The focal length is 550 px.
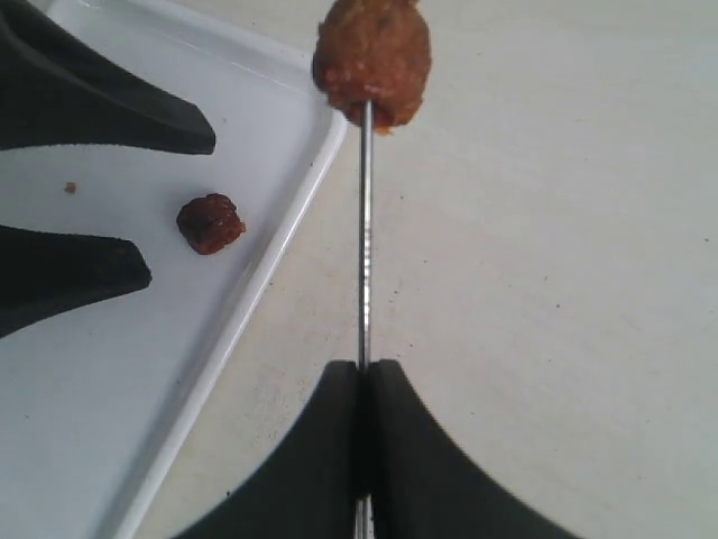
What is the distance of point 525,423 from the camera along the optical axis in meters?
0.191

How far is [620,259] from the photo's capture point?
19.3 cm

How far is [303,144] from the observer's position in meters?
0.241

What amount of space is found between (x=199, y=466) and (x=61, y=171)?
0.163 meters

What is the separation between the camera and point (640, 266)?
0.191 m

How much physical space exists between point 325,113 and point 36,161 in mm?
160

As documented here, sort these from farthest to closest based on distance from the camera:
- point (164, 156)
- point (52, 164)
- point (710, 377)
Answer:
point (52, 164)
point (164, 156)
point (710, 377)

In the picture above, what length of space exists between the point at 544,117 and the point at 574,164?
0.073 ft

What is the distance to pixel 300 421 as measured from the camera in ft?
0.295

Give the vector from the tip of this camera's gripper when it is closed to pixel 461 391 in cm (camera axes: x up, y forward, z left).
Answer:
(-1.8, 8.0, -3.6)

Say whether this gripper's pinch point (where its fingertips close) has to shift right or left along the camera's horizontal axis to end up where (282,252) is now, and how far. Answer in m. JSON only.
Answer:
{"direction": "left", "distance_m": 0.033}

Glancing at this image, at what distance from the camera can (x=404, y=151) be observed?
0.227 metres

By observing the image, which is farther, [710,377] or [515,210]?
[515,210]

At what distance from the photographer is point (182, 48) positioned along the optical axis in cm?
27.3

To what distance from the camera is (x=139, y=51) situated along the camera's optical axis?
0.925ft

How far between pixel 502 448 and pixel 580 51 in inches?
5.92

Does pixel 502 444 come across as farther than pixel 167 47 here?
No

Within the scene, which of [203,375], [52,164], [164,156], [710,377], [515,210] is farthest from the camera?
[52,164]

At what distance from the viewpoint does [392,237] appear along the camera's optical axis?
0.221 m

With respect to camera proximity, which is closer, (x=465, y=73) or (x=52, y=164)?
(x=465, y=73)

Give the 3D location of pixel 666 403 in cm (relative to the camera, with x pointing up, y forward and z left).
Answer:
(-5.0, 18.0, -10.0)

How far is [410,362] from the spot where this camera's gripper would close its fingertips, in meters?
0.091

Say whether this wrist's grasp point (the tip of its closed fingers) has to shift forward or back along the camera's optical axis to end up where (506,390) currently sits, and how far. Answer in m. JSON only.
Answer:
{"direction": "forward", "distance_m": 0.076}

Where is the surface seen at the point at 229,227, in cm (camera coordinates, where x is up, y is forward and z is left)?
(0.8, 23.1, 5.3)

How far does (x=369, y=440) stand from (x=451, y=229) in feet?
0.399

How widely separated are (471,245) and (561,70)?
0.249ft

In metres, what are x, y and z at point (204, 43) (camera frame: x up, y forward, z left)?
(0.098, 0.268, 0.073)
